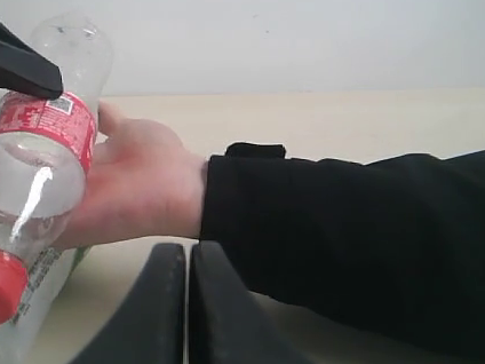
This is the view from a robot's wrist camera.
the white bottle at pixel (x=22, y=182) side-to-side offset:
Left: 71 mm.
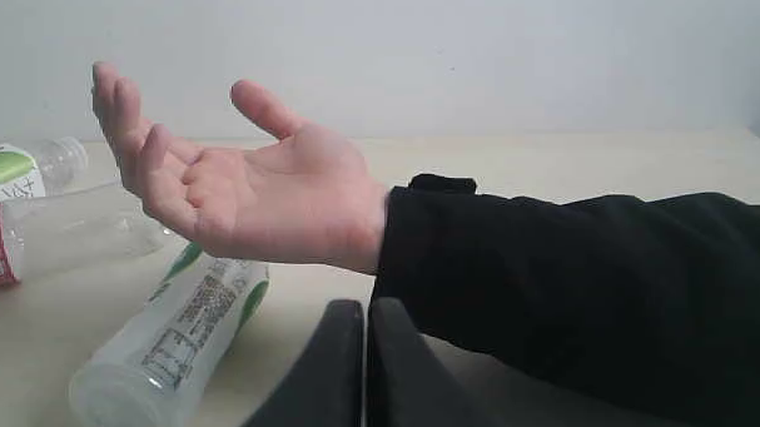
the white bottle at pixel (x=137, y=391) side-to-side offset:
Left: 110 mm.
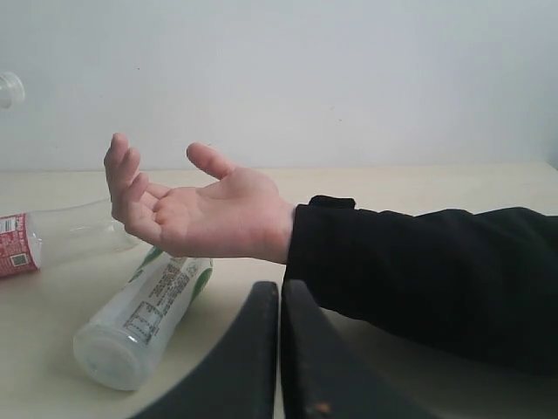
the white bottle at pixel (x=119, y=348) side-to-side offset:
Left: 112 mm.
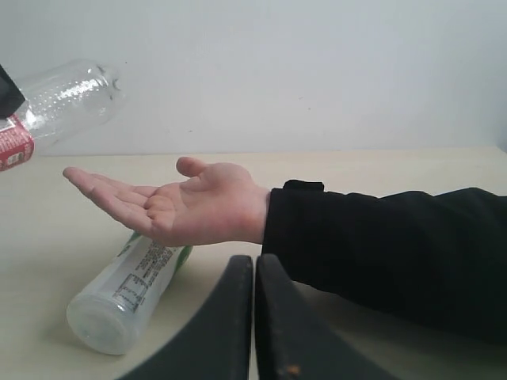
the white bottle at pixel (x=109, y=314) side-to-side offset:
Left: 110 mm.
